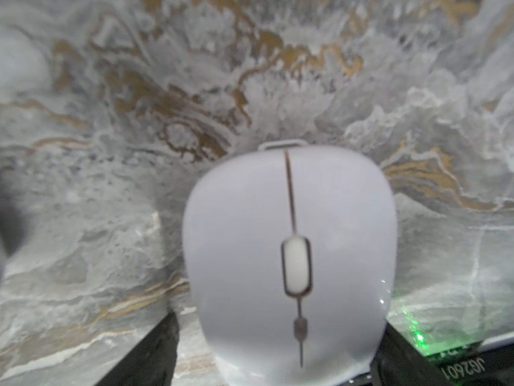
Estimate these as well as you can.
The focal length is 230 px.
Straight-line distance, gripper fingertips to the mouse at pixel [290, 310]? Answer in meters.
0.032 meters

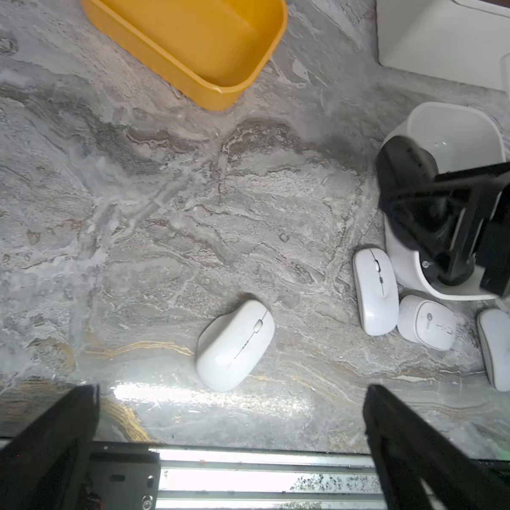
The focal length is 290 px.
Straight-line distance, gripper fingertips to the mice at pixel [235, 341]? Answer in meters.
0.235 meters

